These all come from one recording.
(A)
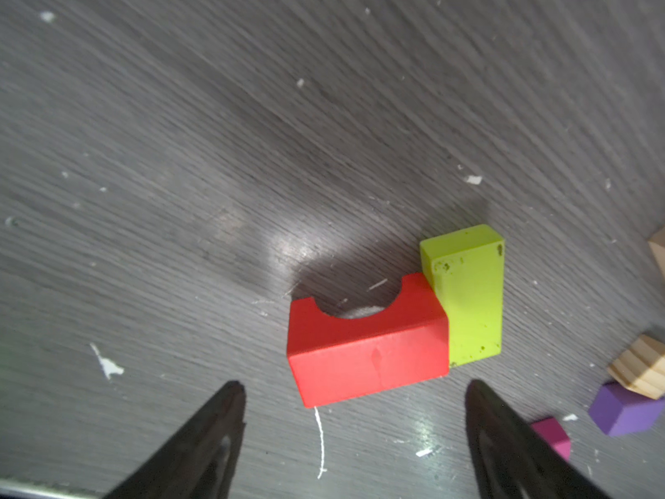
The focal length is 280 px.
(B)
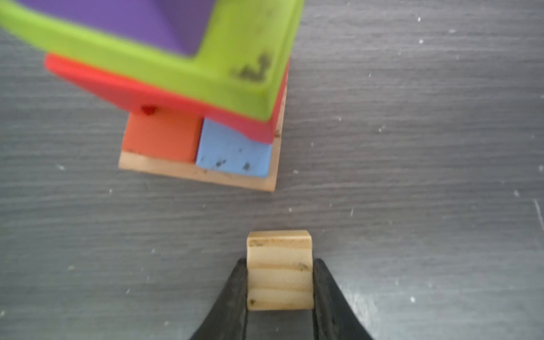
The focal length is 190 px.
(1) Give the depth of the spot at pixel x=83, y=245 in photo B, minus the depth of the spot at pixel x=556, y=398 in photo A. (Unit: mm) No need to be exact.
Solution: -77 millimetres
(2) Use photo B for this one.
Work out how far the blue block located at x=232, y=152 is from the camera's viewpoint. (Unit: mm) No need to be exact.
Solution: roughly 76 millimetres
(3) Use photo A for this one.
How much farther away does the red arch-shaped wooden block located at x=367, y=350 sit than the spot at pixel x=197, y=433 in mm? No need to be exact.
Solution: roughly 27 millimetres
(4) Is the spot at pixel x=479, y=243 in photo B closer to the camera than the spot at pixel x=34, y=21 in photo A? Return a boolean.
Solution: false
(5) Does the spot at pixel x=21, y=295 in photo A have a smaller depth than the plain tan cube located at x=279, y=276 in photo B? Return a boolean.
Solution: false
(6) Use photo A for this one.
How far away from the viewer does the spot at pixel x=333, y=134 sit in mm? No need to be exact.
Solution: roughly 95 millimetres
